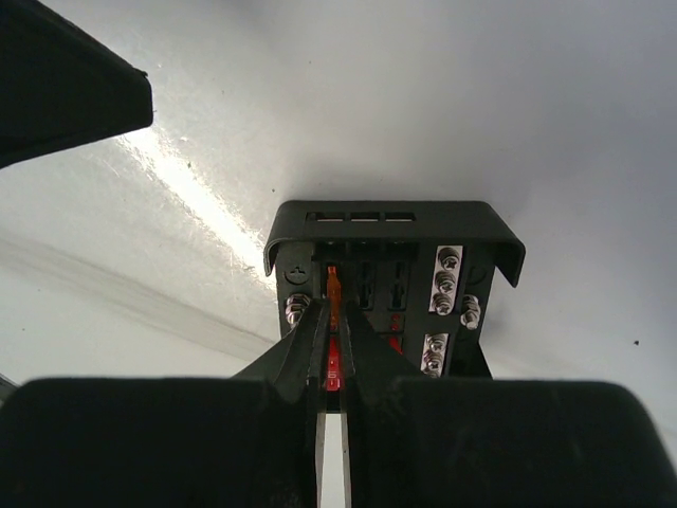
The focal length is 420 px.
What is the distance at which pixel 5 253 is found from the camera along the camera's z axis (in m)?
0.17

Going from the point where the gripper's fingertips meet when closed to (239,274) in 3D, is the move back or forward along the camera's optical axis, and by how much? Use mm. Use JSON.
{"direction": "forward", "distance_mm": 30}

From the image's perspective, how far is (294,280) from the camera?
0.15 m

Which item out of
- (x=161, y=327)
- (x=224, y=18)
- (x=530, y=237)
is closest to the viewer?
(x=224, y=18)

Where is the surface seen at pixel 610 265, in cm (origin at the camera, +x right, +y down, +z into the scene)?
(11.6, 0.4, 17.7)

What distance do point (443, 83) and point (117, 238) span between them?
140 millimetres

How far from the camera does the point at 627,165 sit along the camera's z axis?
155 millimetres

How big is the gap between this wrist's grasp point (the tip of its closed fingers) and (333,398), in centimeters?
4.9

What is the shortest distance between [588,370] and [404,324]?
11.8 centimetres

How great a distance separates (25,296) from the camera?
0.18m

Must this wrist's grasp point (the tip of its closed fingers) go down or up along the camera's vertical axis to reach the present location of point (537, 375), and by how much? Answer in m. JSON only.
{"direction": "down", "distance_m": 0.042}

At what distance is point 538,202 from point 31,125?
16.1 centimetres

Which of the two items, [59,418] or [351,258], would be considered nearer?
[59,418]

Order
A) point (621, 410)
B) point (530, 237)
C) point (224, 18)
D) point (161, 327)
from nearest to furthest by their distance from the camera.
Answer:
1. point (621, 410)
2. point (224, 18)
3. point (530, 237)
4. point (161, 327)

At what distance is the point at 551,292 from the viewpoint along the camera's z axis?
185 mm

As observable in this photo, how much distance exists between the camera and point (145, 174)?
15.6cm

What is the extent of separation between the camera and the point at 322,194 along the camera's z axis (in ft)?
0.53

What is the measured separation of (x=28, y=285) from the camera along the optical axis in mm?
182

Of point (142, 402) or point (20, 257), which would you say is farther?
point (20, 257)

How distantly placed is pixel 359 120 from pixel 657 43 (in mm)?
100

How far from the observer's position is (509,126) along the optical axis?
0.485ft

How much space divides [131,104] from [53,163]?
0.294 ft

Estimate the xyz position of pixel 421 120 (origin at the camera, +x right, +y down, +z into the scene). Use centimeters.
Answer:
(2.8, -4.8, 14.6)

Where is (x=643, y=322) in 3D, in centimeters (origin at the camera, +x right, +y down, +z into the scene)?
(14.2, 3.1, 19.4)

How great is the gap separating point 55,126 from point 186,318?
12.3cm

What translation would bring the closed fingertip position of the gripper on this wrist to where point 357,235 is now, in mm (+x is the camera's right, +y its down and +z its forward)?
(11, -25, -13)

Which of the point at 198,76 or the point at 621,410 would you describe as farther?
the point at 198,76
